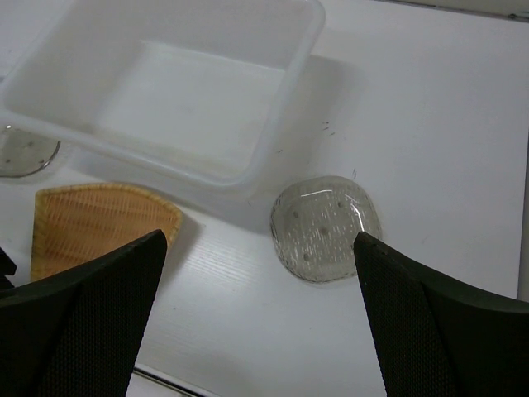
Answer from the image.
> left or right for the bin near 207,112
left
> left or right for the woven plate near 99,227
left
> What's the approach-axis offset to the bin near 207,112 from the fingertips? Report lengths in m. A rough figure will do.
approx. 0.37 m
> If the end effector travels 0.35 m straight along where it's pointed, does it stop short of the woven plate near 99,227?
no
